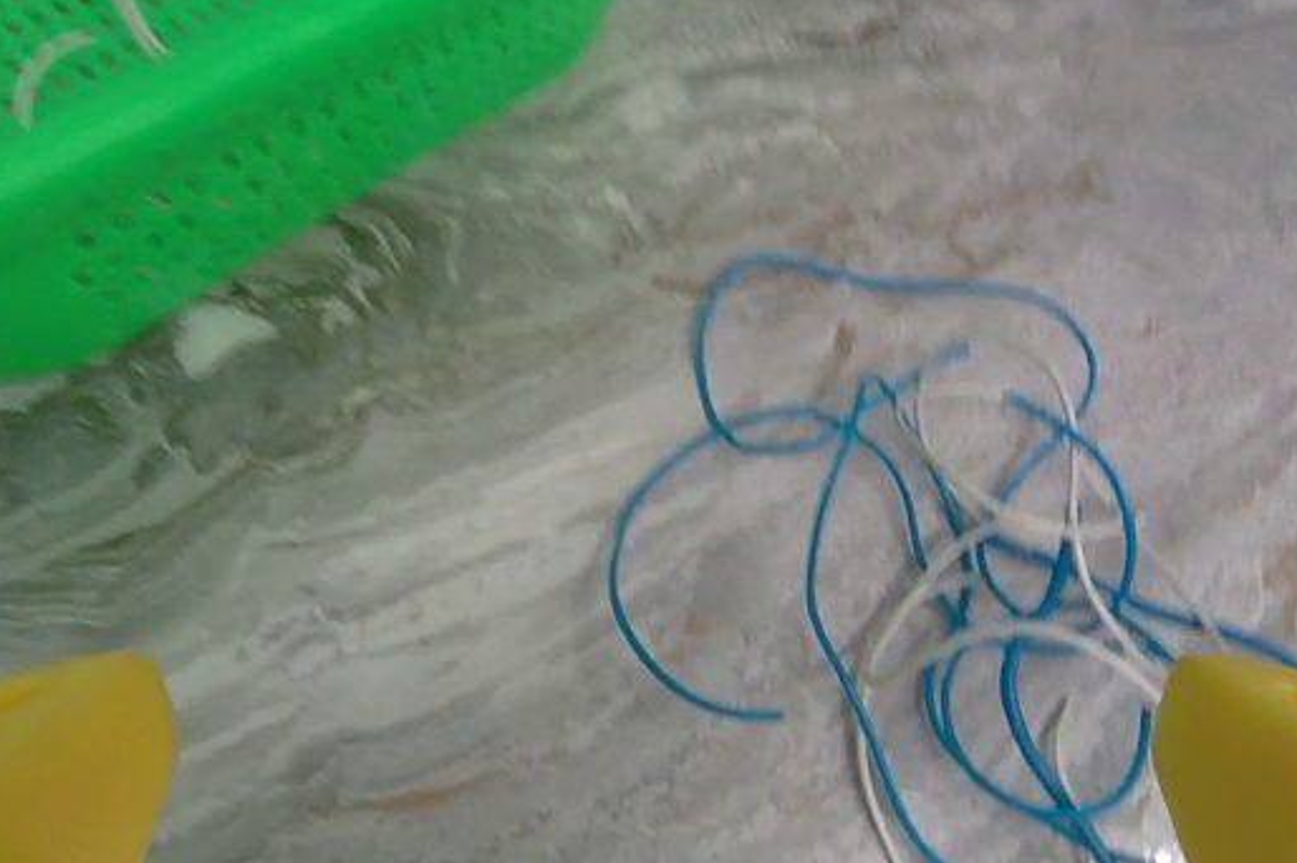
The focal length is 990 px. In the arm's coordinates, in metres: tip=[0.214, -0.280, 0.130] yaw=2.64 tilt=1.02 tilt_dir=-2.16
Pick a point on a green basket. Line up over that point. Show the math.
Green basket: at (99, 243)
Where the gripper would land: (578, 842)
Gap right in the image: about -0.095 m
Gap up in the image: about 0.088 m
Image right, in the arm's axes = (cos(yaw), sin(yaw)) = (cos(2.64), sin(2.64)) = (-0.877, 0.481)
Image up, in the arm's axes = (-sin(yaw), cos(yaw)) = (-0.481, -0.877)
Move = gap right * image right + gap up * image up = -0.095 * (-0.877, 0.481) + 0.088 * (-0.481, -0.877) = (0.041, -0.123) m
Goal = tip + move = (0.214, -0.280) + (0.041, -0.123) = (0.255, -0.403) m
Length of the move = sqrt(0.041^2 + (-0.123)^2) = 0.130 m
Lined up before the move (within 0.02 m)? 0.130 >= 0.02, so no
